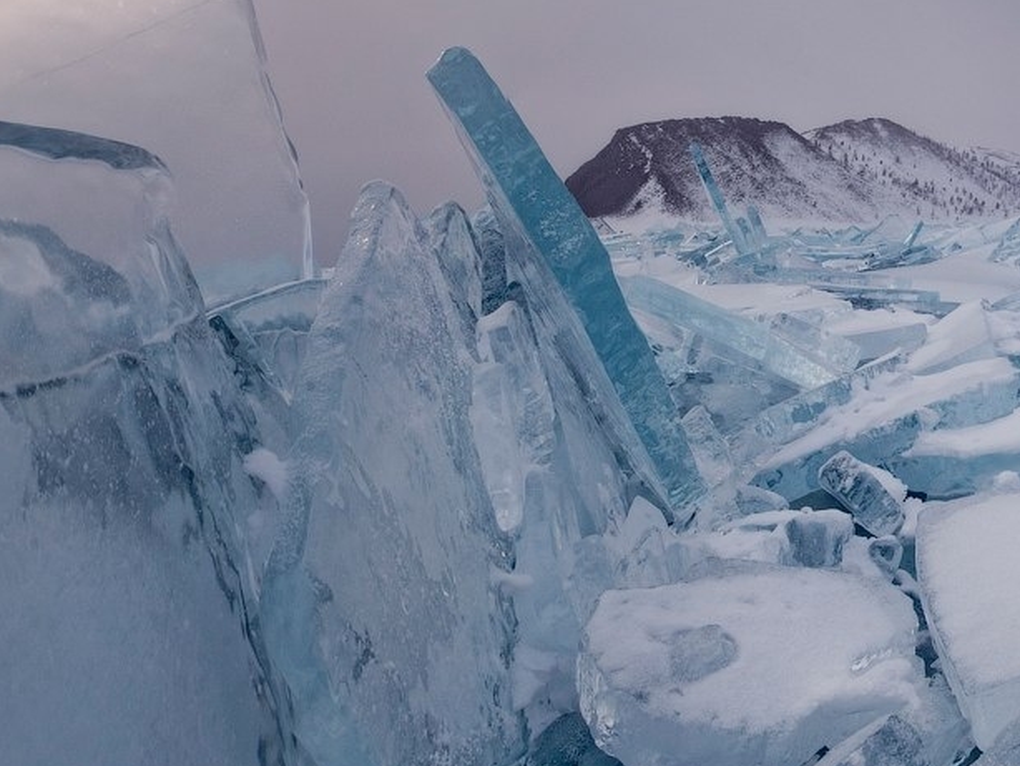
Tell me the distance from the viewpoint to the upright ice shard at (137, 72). about 1.99 meters
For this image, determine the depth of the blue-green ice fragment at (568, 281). about 1.92 meters
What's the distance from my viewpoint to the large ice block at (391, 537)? about 1.31 meters
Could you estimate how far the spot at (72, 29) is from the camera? about 1.96 meters
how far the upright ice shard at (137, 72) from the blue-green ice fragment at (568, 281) about 0.98 meters
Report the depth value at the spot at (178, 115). about 2.01 meters
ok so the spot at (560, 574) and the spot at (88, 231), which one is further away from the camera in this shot the spot at (560, 574)
